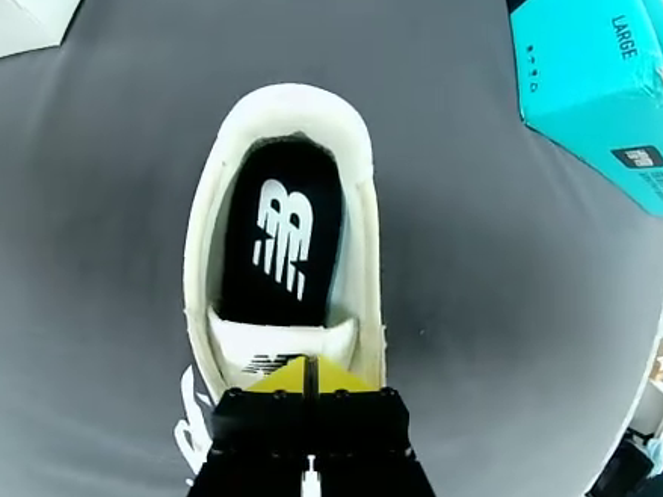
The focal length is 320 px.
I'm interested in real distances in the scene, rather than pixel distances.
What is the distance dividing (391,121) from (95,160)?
20.4 centimetres

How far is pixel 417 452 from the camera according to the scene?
24.1 cm

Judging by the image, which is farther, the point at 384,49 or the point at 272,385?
the point at 384,49

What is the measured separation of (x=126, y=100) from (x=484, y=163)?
0.27 metres

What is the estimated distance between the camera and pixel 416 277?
0.22 meters

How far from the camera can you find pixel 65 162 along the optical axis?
156mm

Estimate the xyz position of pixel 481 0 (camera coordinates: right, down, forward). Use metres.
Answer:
(0.152, -0.240, 0.215)

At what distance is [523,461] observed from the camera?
292 millimetres

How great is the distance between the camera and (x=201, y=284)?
111 millimetres

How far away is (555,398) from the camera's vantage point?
28.6cm

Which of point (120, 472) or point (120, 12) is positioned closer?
point (120, 12)

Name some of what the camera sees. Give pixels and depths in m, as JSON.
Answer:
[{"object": "insole", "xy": [289, 239], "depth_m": 0.160}]

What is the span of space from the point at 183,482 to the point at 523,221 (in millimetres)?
371

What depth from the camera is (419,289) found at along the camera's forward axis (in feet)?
0.72

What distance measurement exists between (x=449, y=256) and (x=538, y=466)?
39.2 cm

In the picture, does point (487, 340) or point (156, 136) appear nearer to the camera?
point (156, 136)

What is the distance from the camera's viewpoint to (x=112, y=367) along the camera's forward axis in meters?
0.18

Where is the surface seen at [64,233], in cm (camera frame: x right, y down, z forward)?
(-18.3, -0.9, 16.1)
